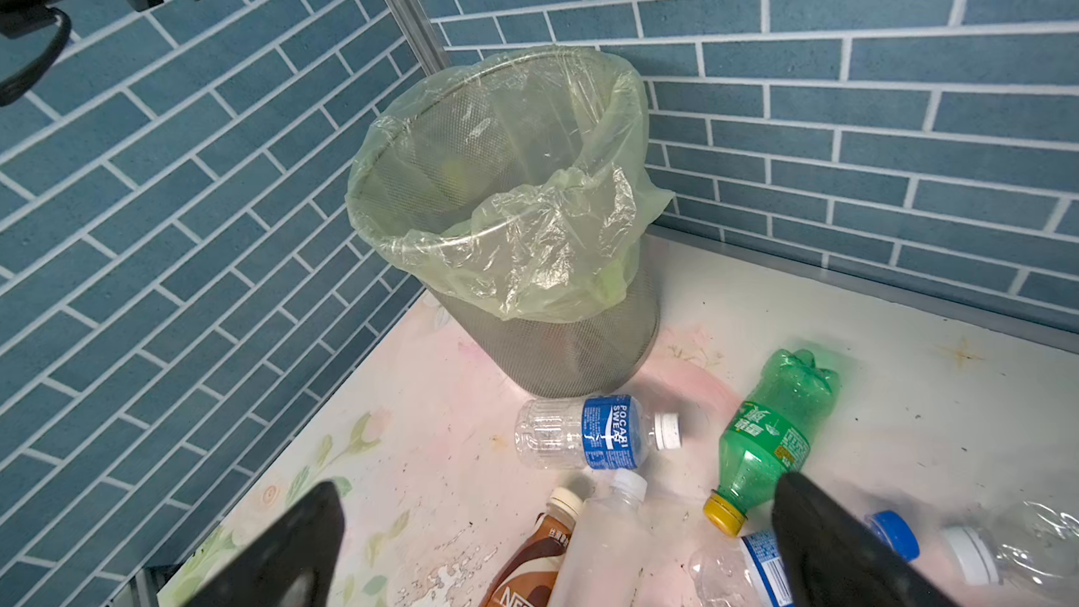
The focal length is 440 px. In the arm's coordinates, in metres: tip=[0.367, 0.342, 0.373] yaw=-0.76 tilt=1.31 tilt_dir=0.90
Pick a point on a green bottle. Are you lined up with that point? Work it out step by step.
Green bottle: pixel (775, 433)
Going straight down, the gripper lands: below the image
Gap right in the image ≈ 0.095 m
Gap up in the image ≈ 0.133 m
Image right, in the arm's axes = (cos(yaw), sin(yaw)) = (cos(-0.76), sin(-0.76)) = (0.725, -0.689)
Image up, in the arm's axes = (-sin(yaw), cos(yaw)) = (0.689, 0.725)
Move = gap right * image right + gap up * image up = 0.095 * (0.725, -0.689) + 0.133 * (0.689, 0.725) = (0.161, 0.031) m
New position = tip + move = (0.367, 0.342) + (0.161, 0.031) = (0.528, 0.373) m
Length of the move = sqrt(0.161^2 + 0.031^2) = 0.164 m
Lined up (within 0.02 m)? 0.164 >= 0.02, so no
